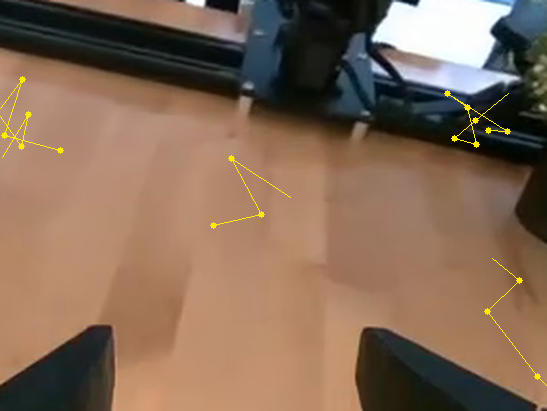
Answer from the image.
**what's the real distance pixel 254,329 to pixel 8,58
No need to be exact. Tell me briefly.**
distance from pixel 254,329 to pixel 8,58 is roughly 355 mm

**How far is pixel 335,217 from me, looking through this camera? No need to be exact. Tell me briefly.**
By my estimate, pixel 335,217 is 497 mm from the camera.

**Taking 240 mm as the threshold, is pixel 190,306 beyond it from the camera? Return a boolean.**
True

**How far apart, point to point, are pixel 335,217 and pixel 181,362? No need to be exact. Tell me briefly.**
The distance from pixel 335,217 to pixel 181,362 is 189 mm.

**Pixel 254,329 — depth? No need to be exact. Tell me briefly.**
The scene depth at pixel 254,329 is 393 mm.

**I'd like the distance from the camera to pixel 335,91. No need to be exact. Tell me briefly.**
Pixel 335,91 appears at a camera distance of 595 mm.

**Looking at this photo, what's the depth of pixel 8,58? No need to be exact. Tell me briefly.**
The distance from the camera to pixel 8,58 is 555 mm.

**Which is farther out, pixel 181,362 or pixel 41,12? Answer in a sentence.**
Between pixel 41,12 and pixel 181,362, the one that lies farther from the camera is pixel 41,12.

